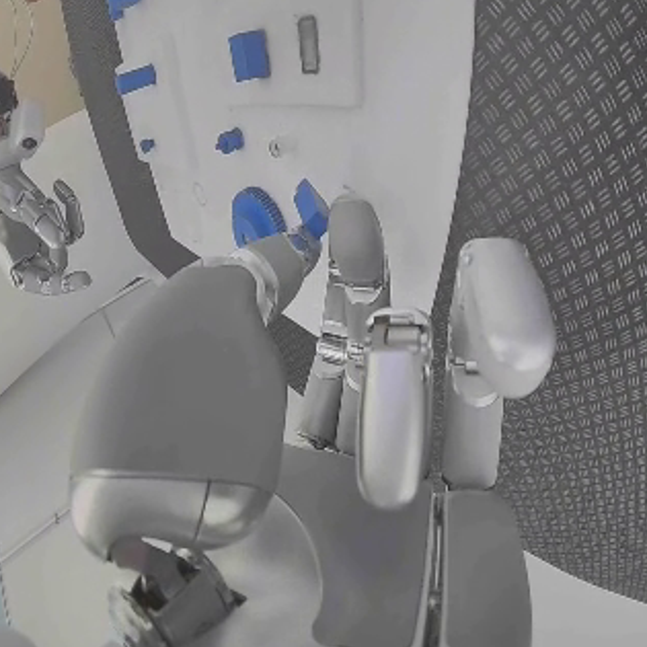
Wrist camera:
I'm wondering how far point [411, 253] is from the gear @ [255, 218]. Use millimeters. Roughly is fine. 114 mm or so.
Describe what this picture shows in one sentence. A robotic hand reaches over a white surface with several small parts on it, while another robotic hand is visible at the left.
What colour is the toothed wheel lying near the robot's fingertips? The toothed wheel is blue.
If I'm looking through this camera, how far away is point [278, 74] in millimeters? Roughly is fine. I'd estimate 128 mm.
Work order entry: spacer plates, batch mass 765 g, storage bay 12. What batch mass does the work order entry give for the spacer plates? 765 g
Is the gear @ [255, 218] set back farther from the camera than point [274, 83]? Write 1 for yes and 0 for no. 1
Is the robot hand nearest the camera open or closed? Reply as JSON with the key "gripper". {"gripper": "closed"}
